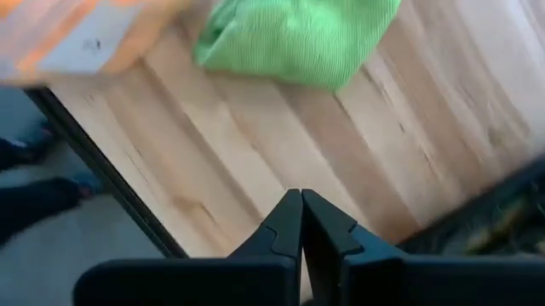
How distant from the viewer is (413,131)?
279mm

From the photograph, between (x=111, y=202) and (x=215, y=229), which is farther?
(x=111, y=202)

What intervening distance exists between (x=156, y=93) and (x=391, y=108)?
23.2 centimetres

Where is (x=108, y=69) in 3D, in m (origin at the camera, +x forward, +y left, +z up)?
(0.237, 0.146, 0.073)

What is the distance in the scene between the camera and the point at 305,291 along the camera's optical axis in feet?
1.03

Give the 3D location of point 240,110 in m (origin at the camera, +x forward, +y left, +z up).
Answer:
(0.274, 0.036, 0.043)

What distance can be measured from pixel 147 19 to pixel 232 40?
0.227 feet

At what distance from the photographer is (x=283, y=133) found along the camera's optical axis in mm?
279

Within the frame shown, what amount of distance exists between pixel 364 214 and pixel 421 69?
6.21 inches

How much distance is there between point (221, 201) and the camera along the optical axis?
0.956 feet

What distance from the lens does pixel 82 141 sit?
27.7 cm

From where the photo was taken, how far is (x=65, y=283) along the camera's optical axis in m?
1.18

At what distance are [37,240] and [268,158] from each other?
4.427 ft

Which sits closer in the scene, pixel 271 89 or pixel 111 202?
pixel 271 89

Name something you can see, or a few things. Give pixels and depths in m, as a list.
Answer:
- loose green towel [297,38]: 0.214 m

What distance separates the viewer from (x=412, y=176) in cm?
28.9

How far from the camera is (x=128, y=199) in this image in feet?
0.94

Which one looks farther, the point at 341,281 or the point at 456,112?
the point at 456,112
